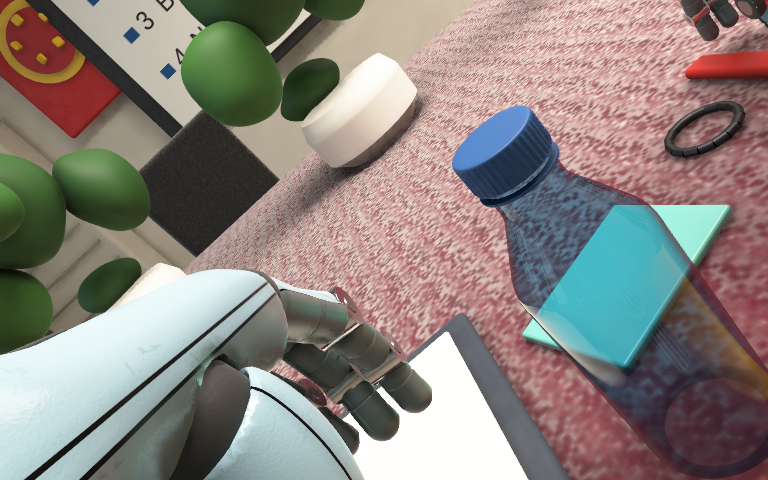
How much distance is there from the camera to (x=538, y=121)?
0.22 m

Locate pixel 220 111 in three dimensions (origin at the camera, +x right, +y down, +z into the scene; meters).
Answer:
(-0.293, -0.230, 1.034)

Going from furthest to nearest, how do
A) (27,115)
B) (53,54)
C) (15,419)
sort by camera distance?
(27,115) → (53,54) → (15,419)

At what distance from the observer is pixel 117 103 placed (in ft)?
10.99

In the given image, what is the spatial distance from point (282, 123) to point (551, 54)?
284.6 cm

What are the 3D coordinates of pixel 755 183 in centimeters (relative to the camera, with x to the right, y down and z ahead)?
(25.7, -3.9, 39.9)

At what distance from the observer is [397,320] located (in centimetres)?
60.9

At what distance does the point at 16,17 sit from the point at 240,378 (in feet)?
11.89

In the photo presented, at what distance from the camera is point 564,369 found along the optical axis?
399 millimetres

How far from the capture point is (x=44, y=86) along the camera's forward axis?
124.37 inches

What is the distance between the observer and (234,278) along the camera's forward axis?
137 mm

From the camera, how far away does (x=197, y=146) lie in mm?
2412

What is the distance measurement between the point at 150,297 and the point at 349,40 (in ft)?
11.59

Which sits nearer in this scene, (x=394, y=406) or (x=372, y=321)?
(x=394, y=406)

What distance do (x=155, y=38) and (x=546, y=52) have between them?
2.80 m

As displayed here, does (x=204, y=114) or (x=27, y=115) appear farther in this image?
(x=27, y=115)

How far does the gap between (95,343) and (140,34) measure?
11.336 feet

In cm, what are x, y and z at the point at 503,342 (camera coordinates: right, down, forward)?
(9.6, 8.3, 46.4)

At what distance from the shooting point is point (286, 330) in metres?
0.14

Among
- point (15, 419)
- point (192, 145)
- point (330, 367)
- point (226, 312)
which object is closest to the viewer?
point (15, 419)

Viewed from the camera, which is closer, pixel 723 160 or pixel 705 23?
pixel 723 160

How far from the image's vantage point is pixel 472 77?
3.492 feet

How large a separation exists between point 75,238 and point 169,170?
135.7cm
